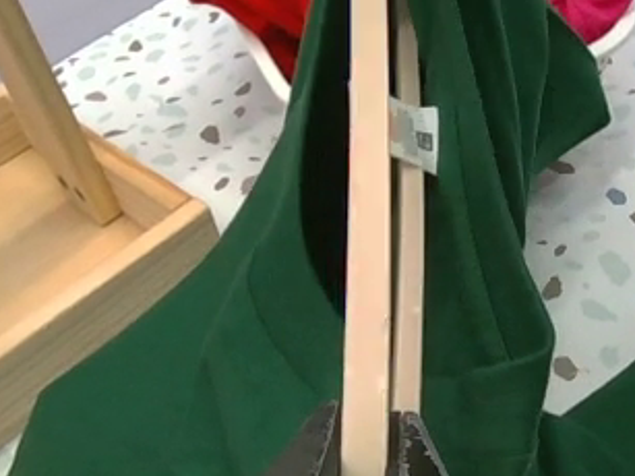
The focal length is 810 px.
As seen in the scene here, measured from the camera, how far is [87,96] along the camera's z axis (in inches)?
27.26

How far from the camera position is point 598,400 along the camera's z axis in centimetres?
38.2

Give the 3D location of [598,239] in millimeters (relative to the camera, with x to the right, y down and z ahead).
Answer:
(172, 0, 479)

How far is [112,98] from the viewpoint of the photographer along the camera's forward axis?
68.4 centimetres

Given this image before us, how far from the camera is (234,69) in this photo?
0.686m

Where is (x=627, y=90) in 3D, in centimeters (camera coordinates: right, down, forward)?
(22.8, -10.9, 57.9)

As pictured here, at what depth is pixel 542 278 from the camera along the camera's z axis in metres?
0.465

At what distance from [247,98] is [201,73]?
6.0 cm

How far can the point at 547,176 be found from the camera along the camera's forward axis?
1.727ft

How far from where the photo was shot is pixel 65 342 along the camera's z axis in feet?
1.479

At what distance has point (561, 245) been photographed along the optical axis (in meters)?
0.480

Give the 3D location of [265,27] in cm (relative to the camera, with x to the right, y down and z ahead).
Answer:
(-3.1, -13.0, 52.1)

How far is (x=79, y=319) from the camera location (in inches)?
17.76
